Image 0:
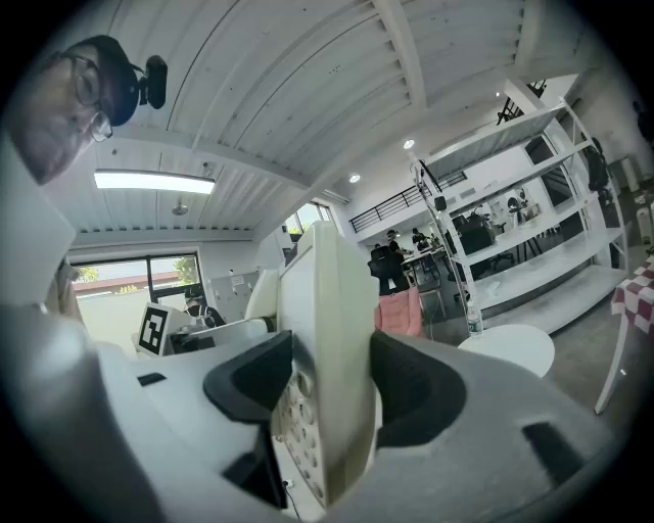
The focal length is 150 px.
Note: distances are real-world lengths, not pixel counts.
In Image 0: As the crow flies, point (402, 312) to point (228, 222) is 3.22 metres.
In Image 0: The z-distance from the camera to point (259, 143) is 1.42 metres.
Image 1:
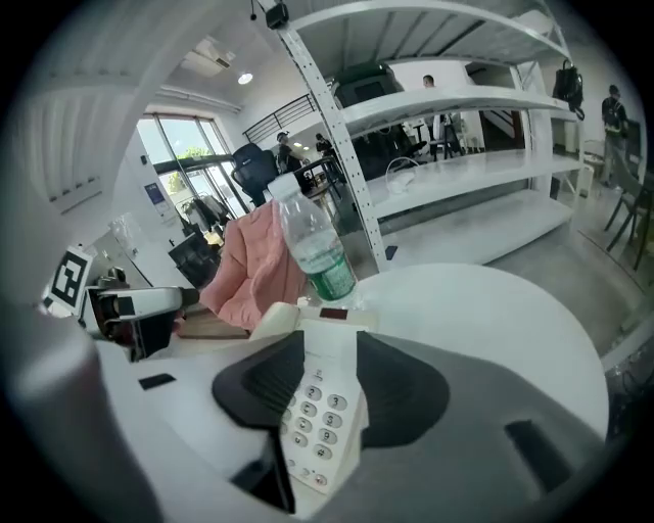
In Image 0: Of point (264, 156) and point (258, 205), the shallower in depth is point (264, 156).
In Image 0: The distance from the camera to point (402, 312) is 1.56 metres.
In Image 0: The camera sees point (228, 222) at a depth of 2.63 metres.
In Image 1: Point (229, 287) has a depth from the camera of 1.00 metres.
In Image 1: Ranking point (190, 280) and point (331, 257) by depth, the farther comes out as point (190, 280).
